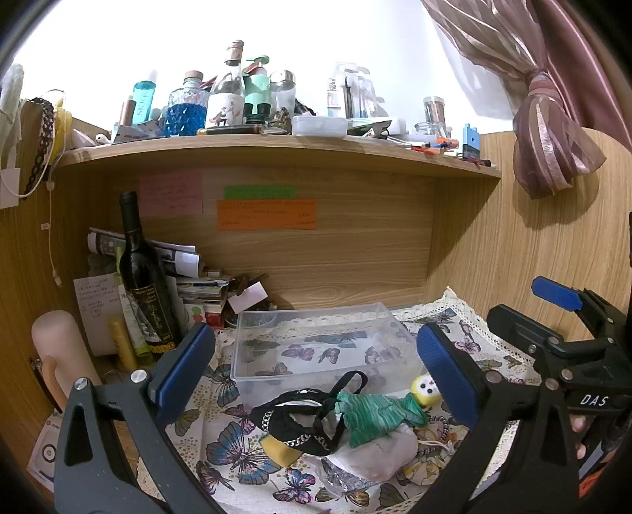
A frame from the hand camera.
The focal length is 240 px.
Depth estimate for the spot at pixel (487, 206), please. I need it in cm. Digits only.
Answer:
40.4
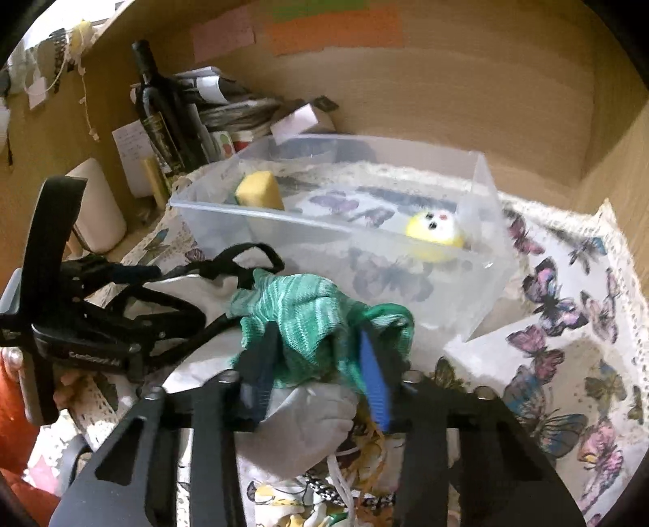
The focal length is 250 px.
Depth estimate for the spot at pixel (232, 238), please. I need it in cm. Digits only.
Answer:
18.8
